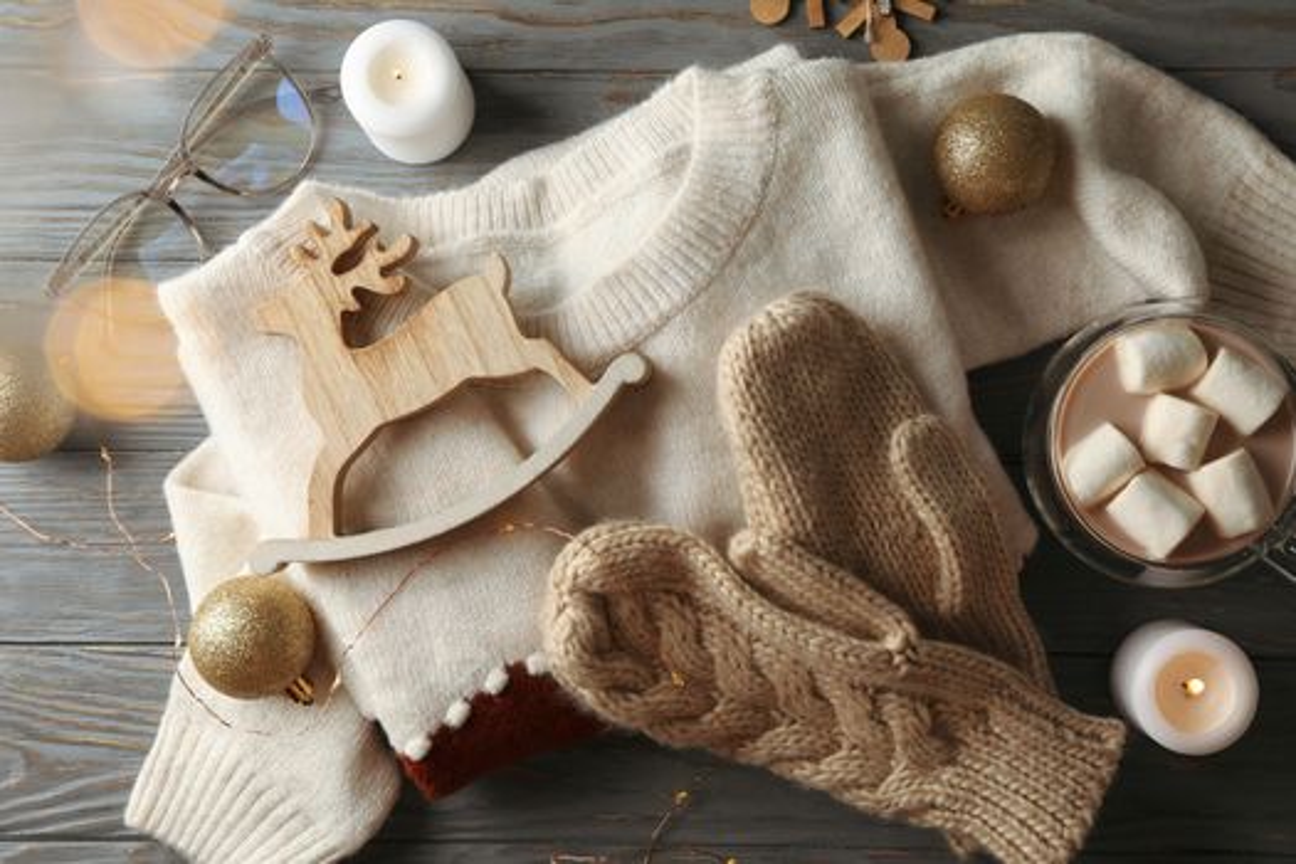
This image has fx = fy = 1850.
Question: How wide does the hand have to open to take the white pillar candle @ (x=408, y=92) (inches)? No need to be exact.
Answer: 2

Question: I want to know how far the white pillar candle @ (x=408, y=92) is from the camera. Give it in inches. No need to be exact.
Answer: 31

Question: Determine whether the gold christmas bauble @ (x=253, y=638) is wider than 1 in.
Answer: Yes

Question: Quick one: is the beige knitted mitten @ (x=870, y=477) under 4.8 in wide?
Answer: Yes

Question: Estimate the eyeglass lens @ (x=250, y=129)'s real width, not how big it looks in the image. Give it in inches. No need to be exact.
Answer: 2

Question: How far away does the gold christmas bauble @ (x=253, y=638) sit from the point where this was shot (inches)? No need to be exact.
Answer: 29

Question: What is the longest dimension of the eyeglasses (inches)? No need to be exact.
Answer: 6

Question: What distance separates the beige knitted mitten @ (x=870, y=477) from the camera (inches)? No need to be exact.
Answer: 29

